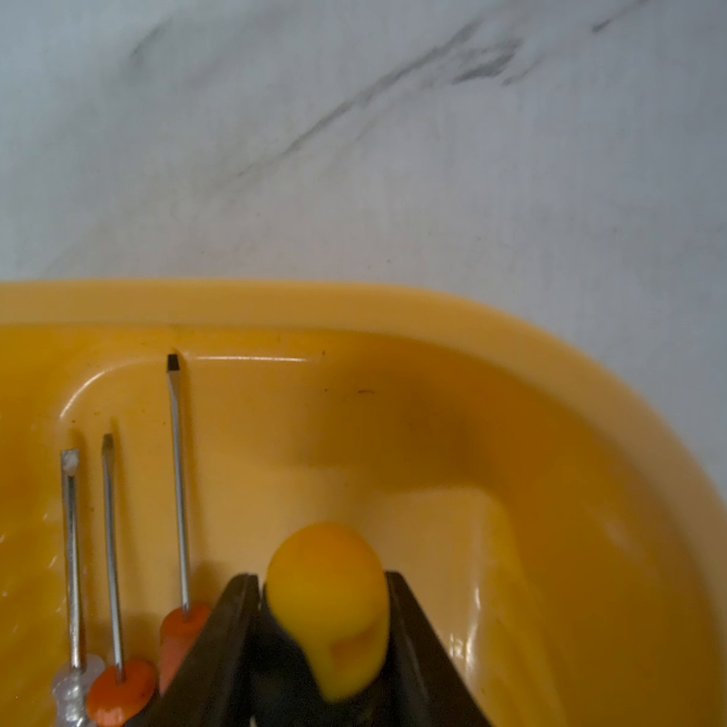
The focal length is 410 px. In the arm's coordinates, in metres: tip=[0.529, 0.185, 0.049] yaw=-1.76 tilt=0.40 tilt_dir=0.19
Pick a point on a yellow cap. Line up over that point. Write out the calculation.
Yellow cap: at (326, 592)
Going straight down, the gripper lands at: (321, 596)
Gap right in the picture ≈ 0.005 m
Gap up in the picture ≈ 0.016 m
Picture right, in the arm's axes = (cos(yaw), sin(yaw)) = (cos(-1.76), sin(-1.76)) = (-0.188, -0.982)
Picture up, in the arm's axes = (-sin(yaw), cos(yaw)) = (0.982, -0.188)
Move = gap right × picture right + gap up × picture up = 0.005 × (-0.188, -0.982) + 0.016 × (0.982, -0.188) = (0.015, -0.008) m
Goal = tip + move = (0.529, 0.185) + (0.015, -0.008) = (0.544, 0.177) m
Distance to move = √(0.015² + (-0.008)²) = 0.017 m
Lined up before moving (within 0.02 m)? 0.017 < 0.02, so yes
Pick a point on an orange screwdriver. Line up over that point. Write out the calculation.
Orange screwdriver: at (120, 695)
Going straight down, the gripper lands at: (321, 596)
Gap right in the picture ≈ -0.064 m
Gap up in the picture ≈ -0.046 m
Picture right, in the arm's axes = (cos(yaw), sin(yaw)) = (cos(-1.76), sin(-1.76)) = (-0.188, -0.982)
Picture up, in the arm's axes = (-sin(yaw), cos(yaw)) = (0.982, -0.188)
Move = gap right × picture right + gap up × picture up = -0.064 × (-0.188, -0.982) + (-0.046) × (0.982, -0.188) = (-0.033, 0.071) m
Goal = tip + move = (0.529, 0.185) + (-0.033, 0.071) = (0.496, 0.256) m
Distance to move = √((-0.033)² + 0.071²) = 0.078 m
Lined up before moving (within 0.02 m)? 0.078 ≥ 0.02, so no
